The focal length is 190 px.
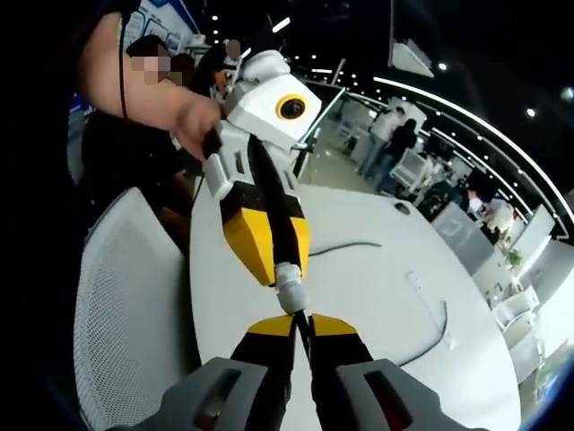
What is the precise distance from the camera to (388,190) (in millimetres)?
2922

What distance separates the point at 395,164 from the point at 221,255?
124.71 inches

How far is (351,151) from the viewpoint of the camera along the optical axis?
13.449 ft

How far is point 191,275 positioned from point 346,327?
312 mm

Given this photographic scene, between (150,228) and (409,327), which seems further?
(409,327)

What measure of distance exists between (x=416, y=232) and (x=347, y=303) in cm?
63.8

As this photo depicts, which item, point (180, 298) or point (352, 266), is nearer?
point (180, 298)

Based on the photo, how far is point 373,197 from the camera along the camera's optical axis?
876mm

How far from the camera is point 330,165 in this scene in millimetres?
3322

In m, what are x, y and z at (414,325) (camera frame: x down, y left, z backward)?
(0.266, -0.309, -0.369)

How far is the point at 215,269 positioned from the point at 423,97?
5.634 metres

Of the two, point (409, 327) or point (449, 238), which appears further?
point (449, 238)

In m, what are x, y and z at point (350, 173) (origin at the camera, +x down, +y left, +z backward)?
(-0.926, -1.023, -3.385)

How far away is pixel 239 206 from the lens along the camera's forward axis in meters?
0.108

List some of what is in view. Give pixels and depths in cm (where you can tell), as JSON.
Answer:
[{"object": "white mesh chair", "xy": [117, 314]}, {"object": "gland", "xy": [289, 283], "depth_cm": 11.3}]

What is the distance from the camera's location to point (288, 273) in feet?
0.378

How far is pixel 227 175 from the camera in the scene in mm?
112

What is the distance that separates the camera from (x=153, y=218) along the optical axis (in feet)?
0.874
